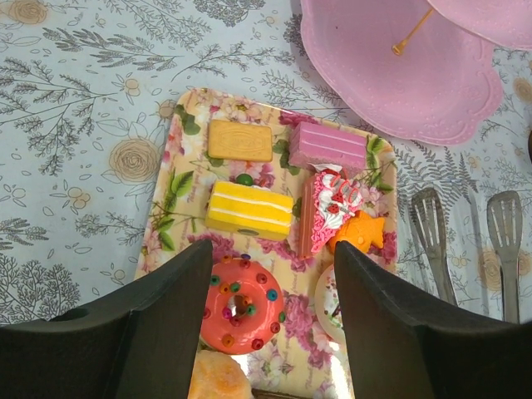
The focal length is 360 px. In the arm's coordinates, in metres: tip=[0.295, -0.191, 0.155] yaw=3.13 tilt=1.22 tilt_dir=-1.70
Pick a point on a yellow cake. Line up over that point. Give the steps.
Yellow cake: pixel (249, 211)
Spot straight below the gripper: (226, 278)
Gap right in the image ~ 0.015 m
Gap up in the image ~ 0.051 m
Image right, in the arm's axes = (cos(yaw), sin(yaw)) = (cos(3.13), sin(3.13)) = (-1.000, 0.012)
Image up, in the arm's axes = (-sin(yaw), cos(yaw)) = (-0.012, -1.000)
Move = gap right * image right + gap up * image up = 0.015 * (-1.000, 0.012) + 0.051 * (-0.012, -1.000) = (-0.016, -0.051) m
New position = tip + move = (0.295, -0.191) + (-0.016, -0.051) = (0.279, -0.242) m
Length of the move = sqrt((-0.016)**2 + (-0.051)**2) = 0.053 m
Lined up already (within 0.02 m)? 0.053 >= 0.02, so no
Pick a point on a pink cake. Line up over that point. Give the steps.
Pink cake: pixel (322, 145)
Spot straight below the gripper: (226, 278)
Gap right in the image ~ 0.080 m
Gap up in the image ~ 0.119 m
Image right, in the arm's axes = (cos(yaw), sin(yaw)) = (cos(3.13), sin(3.13)) = (-1.000, 0.012)
Image up, in the arm's axes = (-sin(yaw), cos(yaw)) = (-0.012, -1.000)
Move = gap right * image right + gap up * image up = 0.080 * (-1.000, 0.012) + 0.119 * (-0.012, -1.000) = (-0.081, -0.118) m
New position = tip + move = (0.295, -0.191) + (-0.081, -0.118) = (0.214, -0.309) m
Length of the move = sqrt((-0.081)**2 + (-0.118)**2) = 0.143 m
Lined up already (within 0.02 m)? 0.143 >= 0.02, so no
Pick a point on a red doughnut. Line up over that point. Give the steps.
Red doughnut: pixel (244, 299)
Spot straight below the gripper: (226, 278)
Gap right in the image ~ 0.014 m
Gap up in the image ~ -0.014 m
Image right, in the arm's axes = (cos(yaw), sin(yaw)) = (cos(3.13), sin(3.13)) = (-1.000, 0.012)
Image up, in the arm's axes = (-sin(yaw), cos(yaw)) = (-0.012, -1.000)
Move = gap right * image right + gap up * image up = 0.014 * (-1.000, 0.012) + (-0.014) * (-0.012, -1.000) = (-0.014, 0.014) m
New position = tip + move = (0.295, -0.191) + (-0.014, 0.014) = (0.281, -0.177) m
Length of the move = sqrt((-0.014)**2 + 0.014**2) = 0.01980 m
Lined up already (within 0.02 m)? 0.01980 < 0.02, so yes
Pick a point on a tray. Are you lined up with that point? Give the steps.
Tray: pixel (291, 366)
Spot straight below the gripper: (226, 278)
Gap right in the image ~ 0.060 m
Gap up in the image ~ -0.061 m
Image right, in the arm's axes = (cos(yaw), sin(yaw)) = (cos(3.13), sin(3.13)) = (-1.000, 0.012)
Image up, in the arm's axes = (-sin(yaw), cos(yaw)) = (-0.012, -1.000)
Move = gap right * image right + gap up * image up = 0.060 * (-1.000, 0.012) + (-0.061) * (-0.012, -1.000) = (-0.059, 0.062) m
New position = tip + move = (0.295, -0.191) + (-0.059, 0.062) = (0.236, -0.129) m
Length of the move = sqrt((-0.059)**2 + 0.062**2) = 0.086 m
Lined up (within 0.02 m)? 0.086 >= 0.02, so no
